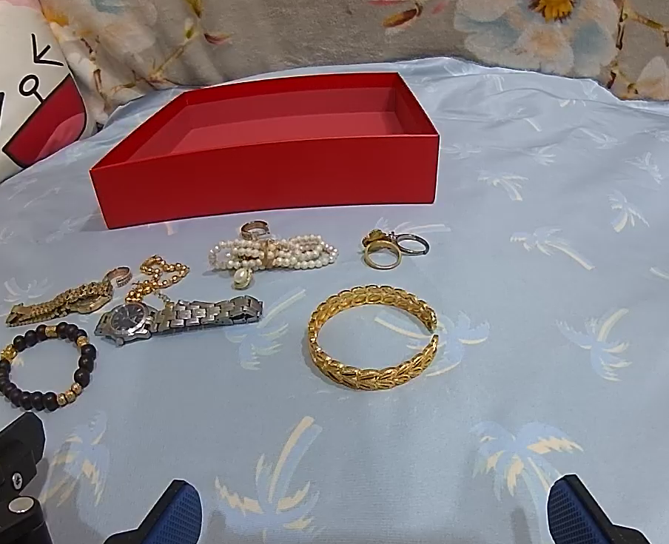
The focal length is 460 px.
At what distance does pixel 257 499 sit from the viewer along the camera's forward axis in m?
0.136

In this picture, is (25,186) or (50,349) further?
(25,186)

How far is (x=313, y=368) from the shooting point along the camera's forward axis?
185 mm

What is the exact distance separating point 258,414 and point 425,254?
0.440 feet

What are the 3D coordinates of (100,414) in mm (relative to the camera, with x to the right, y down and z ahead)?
(-101, 55, 171)

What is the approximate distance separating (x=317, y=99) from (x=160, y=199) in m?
0.254

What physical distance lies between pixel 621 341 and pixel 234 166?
248 millimetres

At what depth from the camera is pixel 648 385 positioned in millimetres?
162

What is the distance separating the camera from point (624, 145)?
1.298 ft

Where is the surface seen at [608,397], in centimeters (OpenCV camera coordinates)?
(11.3, 4.8, 15.9)

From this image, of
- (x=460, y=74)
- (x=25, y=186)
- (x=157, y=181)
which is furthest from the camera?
(x=460, y=74)

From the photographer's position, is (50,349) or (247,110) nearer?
(50,349)

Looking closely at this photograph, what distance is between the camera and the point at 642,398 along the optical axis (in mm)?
156

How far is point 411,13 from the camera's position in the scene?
0.540m

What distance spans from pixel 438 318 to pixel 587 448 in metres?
0.090

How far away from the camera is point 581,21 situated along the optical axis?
48.4 cm

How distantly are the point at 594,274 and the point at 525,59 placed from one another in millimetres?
452

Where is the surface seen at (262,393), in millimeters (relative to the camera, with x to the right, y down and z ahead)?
(-29, 47, 175)

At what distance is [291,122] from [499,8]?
31.9 centimetres

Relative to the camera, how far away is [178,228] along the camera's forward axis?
0.302m

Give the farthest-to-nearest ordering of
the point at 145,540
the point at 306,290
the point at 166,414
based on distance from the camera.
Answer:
1. the point at 306,290
2. the point at 166,414
3. the point at 145,540

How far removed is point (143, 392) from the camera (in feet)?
0.588

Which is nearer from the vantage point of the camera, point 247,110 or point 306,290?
point 306,290
